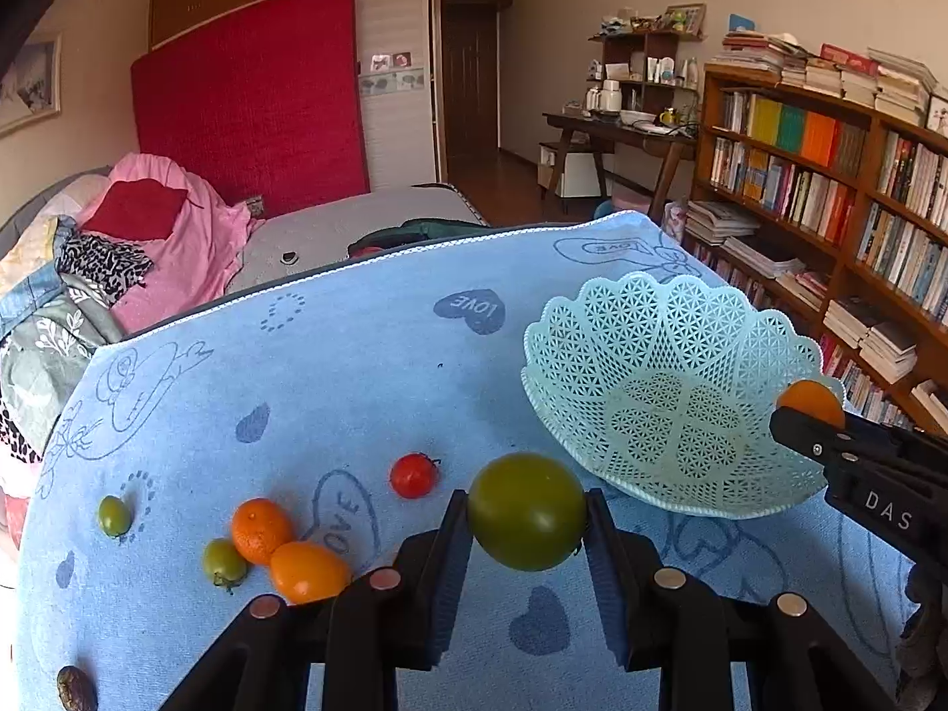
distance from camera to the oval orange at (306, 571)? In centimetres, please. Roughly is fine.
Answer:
Roughly 17 centimetres from the viewpoint.
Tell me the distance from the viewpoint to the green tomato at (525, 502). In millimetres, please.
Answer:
It's roughly 104 millimetres from the lens.
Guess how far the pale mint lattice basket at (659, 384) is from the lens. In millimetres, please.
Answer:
I'd say 296 millimetres.
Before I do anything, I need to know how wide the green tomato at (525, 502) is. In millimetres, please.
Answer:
Something like 32 millimetres.
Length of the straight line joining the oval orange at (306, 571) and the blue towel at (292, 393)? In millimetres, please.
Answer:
Estimated: 170 millimetres.
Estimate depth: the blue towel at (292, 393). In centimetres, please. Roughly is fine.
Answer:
Roughly 29 centimetres.
